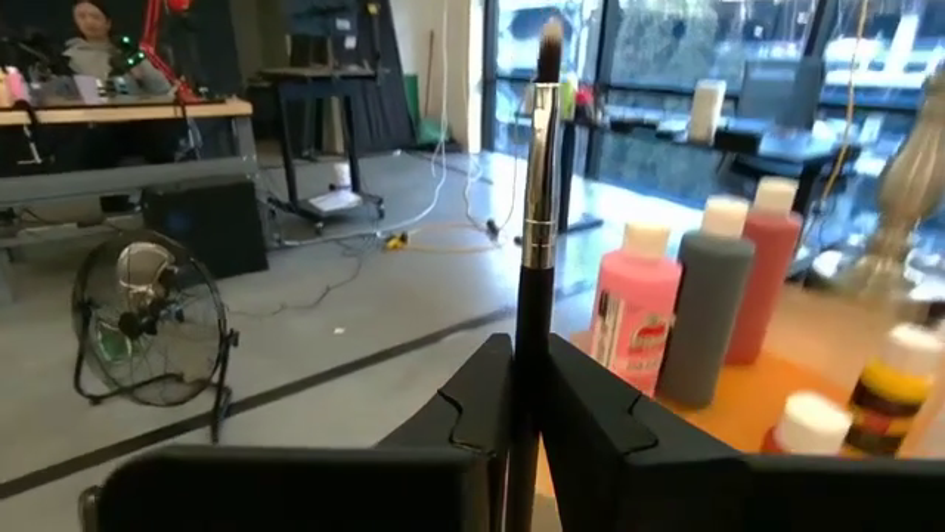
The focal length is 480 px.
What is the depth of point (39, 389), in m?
1.642
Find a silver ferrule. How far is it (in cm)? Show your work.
Location: (539, 231)
Endpoints: (537, 268), (550, 82)
Apparent size = √((550 - 537)² + (268 - 82)²) = 186 px
Real size ≈ 3.5 cm
Distance = focal length · real size / apparent size = 480 · 3.5 / 186 = 9.0 cm
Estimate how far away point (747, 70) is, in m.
2.912
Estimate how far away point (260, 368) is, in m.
1.778
